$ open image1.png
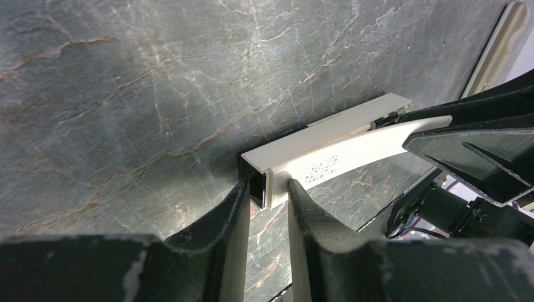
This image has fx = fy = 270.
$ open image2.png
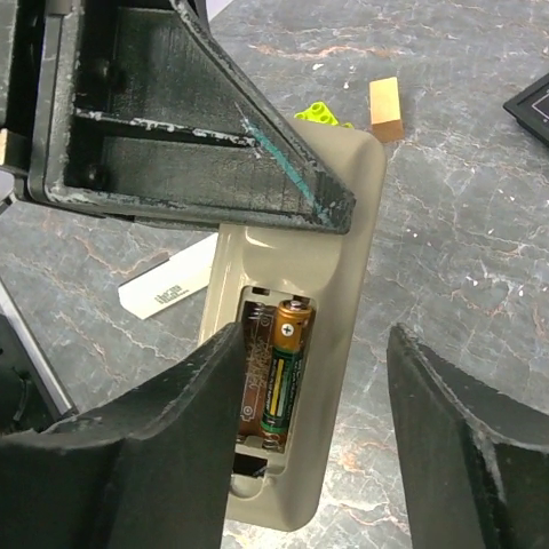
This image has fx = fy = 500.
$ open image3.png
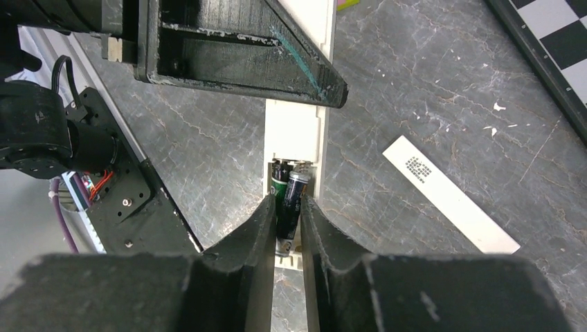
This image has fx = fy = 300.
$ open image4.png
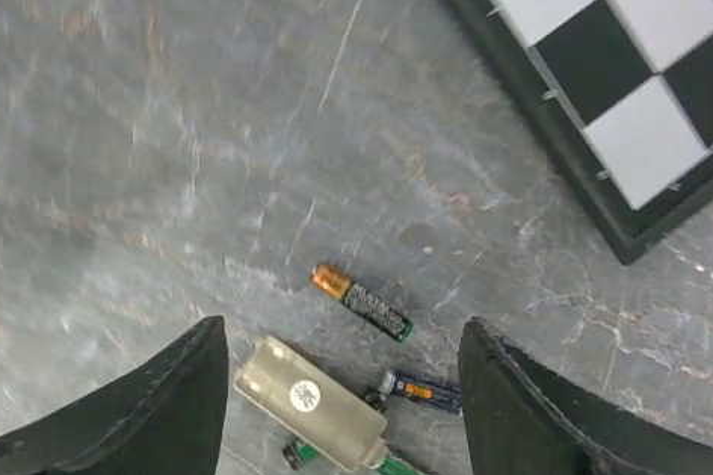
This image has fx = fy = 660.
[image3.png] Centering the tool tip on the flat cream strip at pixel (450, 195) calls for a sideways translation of 159 mm to the right.
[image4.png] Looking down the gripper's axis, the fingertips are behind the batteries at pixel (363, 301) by 62 mm.
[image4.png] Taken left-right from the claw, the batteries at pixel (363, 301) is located 7 mm to the right.
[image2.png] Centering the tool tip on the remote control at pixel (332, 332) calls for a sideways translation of 5 mm to the right.
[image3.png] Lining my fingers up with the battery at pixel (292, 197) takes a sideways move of 2 mm to the right.
